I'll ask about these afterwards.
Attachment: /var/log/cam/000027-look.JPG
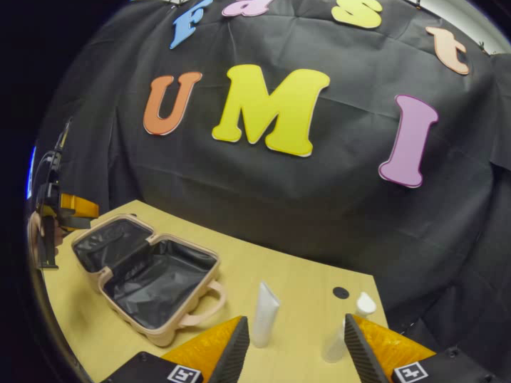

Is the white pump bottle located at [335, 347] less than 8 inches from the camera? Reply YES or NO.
NO.
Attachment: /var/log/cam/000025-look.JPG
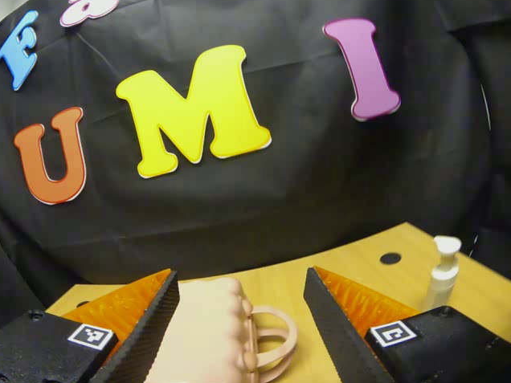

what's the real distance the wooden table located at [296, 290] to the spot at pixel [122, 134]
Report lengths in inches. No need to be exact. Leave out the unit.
22
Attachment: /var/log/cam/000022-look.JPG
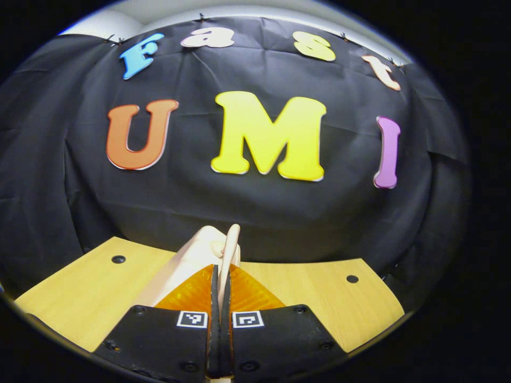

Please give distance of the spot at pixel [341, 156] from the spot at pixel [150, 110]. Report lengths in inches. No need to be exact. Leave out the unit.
24
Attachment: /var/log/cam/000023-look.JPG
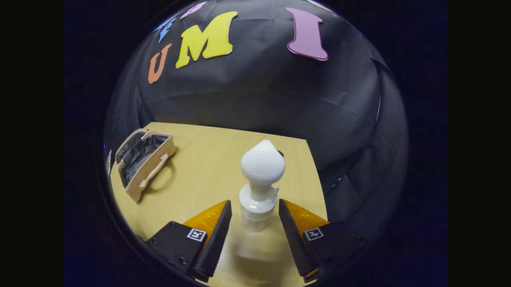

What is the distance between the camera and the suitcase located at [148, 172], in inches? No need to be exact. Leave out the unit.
11
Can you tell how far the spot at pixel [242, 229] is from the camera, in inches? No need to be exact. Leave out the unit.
9
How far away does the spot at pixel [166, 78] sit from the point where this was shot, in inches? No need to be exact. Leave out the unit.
18
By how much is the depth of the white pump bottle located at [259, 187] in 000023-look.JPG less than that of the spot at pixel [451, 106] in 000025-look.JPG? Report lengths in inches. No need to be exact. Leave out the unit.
16
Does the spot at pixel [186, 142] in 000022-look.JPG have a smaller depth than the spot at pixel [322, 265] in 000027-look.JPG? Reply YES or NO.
YES.
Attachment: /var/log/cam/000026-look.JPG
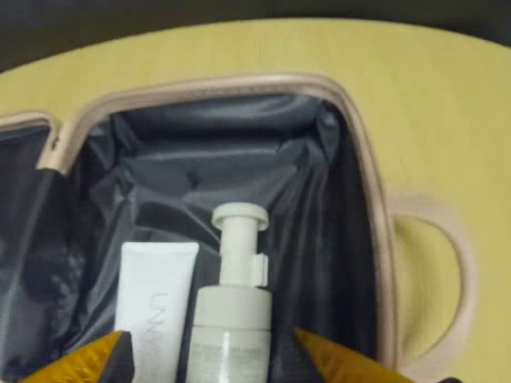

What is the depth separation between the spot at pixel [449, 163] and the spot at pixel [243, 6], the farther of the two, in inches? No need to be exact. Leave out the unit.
7
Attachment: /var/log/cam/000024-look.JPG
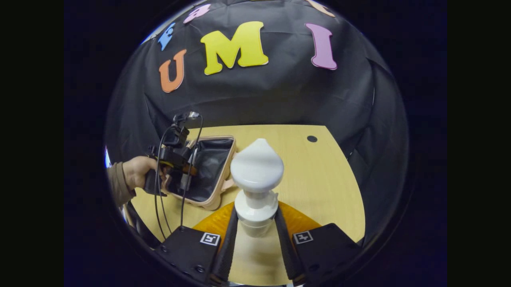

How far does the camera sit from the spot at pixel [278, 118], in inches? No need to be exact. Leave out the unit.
29
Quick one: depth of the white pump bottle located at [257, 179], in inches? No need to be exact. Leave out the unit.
3
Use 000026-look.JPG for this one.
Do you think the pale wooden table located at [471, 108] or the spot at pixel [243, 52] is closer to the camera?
pale wooden table located at [471, 108]
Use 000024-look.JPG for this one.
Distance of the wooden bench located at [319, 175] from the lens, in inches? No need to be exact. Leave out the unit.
18
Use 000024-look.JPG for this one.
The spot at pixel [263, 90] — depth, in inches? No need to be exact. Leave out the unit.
24
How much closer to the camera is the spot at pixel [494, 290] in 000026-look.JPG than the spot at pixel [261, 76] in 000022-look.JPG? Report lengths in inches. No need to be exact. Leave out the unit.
6
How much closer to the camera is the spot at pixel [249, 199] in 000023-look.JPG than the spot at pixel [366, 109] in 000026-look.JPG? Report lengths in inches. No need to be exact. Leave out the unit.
9
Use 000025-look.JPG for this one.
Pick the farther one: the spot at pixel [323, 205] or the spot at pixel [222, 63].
spot at pixel [323, 205]
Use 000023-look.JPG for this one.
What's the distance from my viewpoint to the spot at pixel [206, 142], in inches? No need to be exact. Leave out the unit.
20
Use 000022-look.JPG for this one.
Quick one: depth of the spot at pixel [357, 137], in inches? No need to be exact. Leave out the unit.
17
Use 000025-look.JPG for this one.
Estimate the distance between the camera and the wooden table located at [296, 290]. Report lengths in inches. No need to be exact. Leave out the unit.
20
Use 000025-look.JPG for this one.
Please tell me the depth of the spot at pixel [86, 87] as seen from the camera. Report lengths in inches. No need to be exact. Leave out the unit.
20
